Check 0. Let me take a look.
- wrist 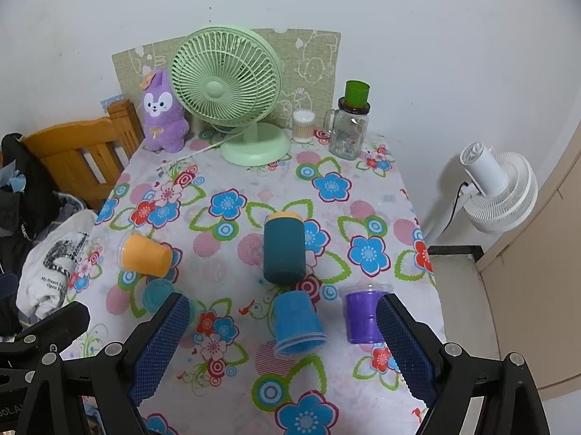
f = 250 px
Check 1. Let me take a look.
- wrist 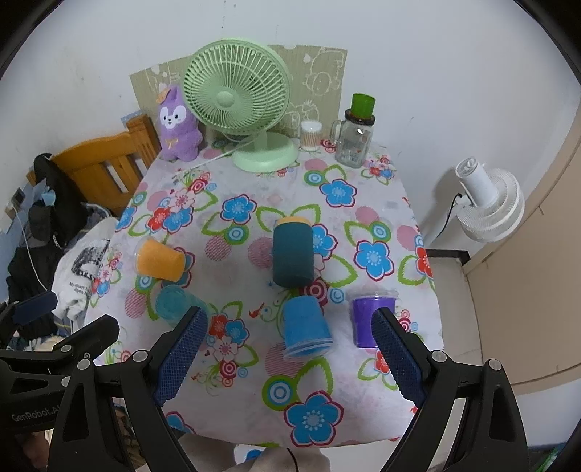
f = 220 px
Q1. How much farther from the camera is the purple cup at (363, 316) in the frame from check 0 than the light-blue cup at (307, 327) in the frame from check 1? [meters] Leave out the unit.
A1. 0.044

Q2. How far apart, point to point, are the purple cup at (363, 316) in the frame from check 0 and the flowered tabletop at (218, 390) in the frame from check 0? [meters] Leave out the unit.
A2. 0.229

